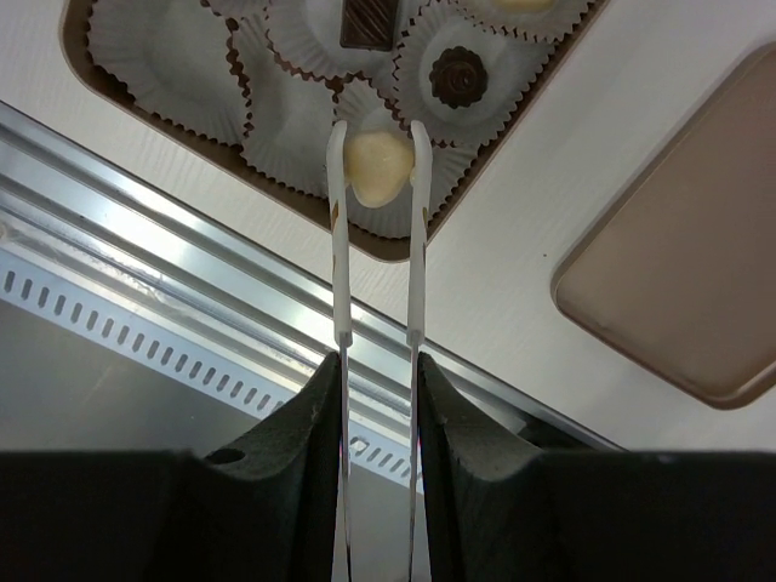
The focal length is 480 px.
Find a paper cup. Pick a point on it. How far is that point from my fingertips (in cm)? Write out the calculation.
Where the fingertips would meet: at (379, 358), depth ≈ 14.9 cm
Paper cup: at (292, 114), depth ≈ 24.0 cm
Forward = object depth − fingertip depth = 24.0 − 14.9 = 9.1 cm
Right of the fingertips ≈ -4.5 cm
Down from the fingertips ≈ -11.1 cm
Distance = √(forward² + right² + down²) = √(9.1² + (-4.5)² + (-11.1)²) = 15.0 cm
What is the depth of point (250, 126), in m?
0.236
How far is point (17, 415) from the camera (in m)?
0.366
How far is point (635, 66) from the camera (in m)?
0.247
